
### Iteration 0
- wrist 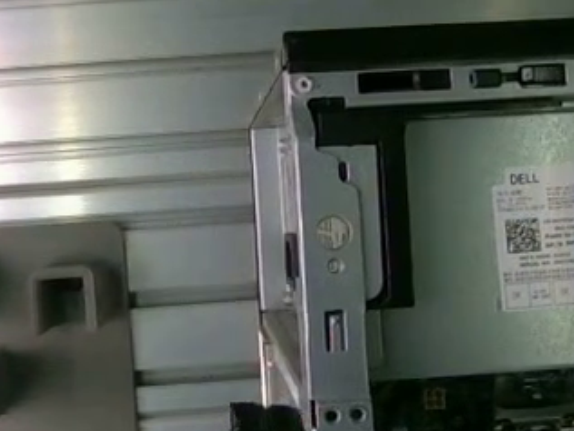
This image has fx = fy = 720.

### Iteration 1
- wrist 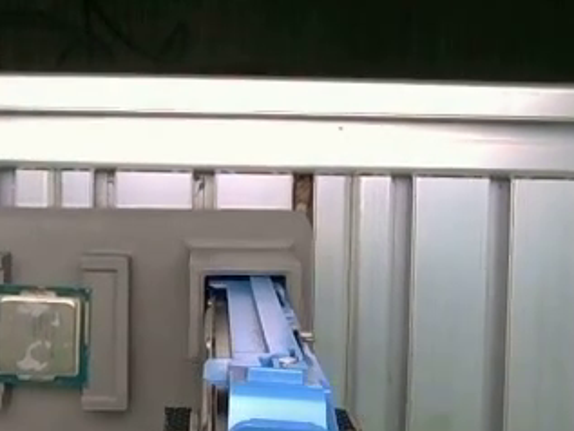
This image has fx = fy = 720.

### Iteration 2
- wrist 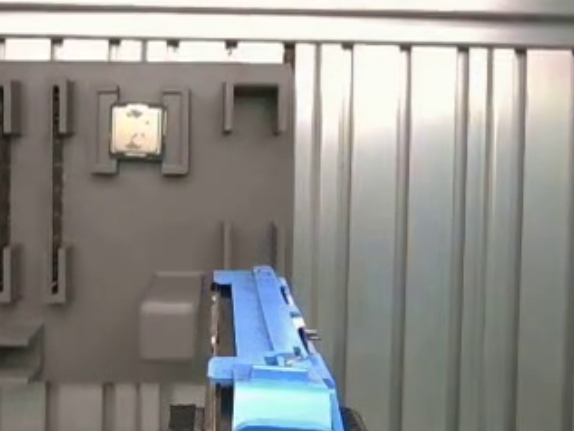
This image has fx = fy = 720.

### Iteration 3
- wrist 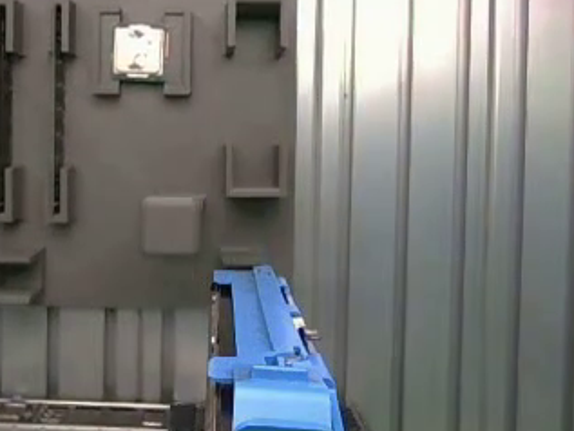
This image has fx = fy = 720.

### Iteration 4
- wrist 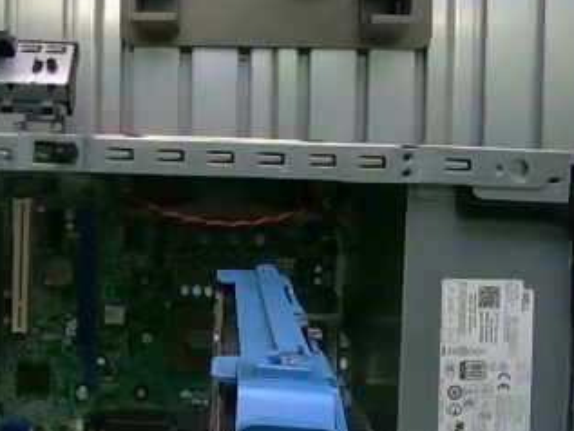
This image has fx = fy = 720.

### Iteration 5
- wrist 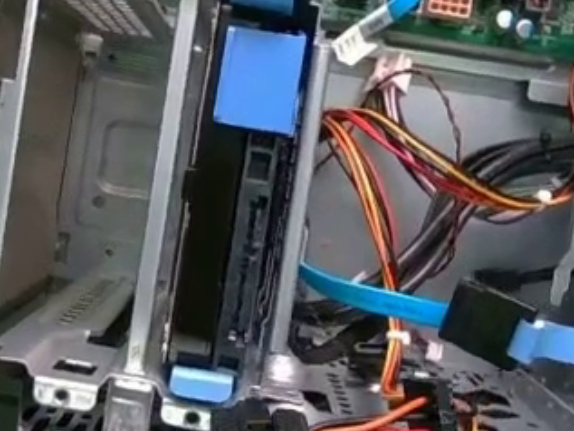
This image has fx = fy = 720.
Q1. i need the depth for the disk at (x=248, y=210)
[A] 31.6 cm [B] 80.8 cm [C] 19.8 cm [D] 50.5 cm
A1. C

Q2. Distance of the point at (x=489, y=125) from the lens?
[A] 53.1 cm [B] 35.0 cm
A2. B

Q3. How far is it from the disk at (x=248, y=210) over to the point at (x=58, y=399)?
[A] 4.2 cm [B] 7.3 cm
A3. B

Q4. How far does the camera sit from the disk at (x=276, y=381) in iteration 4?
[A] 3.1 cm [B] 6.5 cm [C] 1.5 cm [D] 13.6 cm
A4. D

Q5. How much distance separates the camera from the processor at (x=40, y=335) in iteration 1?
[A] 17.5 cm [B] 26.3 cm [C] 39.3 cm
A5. B

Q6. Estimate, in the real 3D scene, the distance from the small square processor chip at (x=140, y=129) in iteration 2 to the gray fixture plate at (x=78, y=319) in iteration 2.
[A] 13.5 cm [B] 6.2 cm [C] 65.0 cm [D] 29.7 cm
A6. A

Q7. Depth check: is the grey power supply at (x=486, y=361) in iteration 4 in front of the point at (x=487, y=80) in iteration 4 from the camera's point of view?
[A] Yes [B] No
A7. A

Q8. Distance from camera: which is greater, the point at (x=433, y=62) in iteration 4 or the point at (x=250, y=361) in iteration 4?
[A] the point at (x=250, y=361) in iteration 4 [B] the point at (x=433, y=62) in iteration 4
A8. B

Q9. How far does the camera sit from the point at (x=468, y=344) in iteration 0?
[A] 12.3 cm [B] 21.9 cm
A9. B

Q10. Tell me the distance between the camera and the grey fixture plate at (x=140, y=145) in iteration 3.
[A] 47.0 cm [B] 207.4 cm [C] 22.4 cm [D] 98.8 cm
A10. A

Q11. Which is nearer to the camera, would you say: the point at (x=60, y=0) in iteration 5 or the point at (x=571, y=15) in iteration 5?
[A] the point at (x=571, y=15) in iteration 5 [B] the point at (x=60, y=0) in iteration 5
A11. B

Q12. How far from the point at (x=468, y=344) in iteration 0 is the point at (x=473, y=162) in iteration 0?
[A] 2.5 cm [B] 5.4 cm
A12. B

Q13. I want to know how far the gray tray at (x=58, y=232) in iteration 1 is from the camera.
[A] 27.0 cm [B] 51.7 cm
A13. A

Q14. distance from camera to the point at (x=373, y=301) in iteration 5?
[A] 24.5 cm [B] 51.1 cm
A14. A

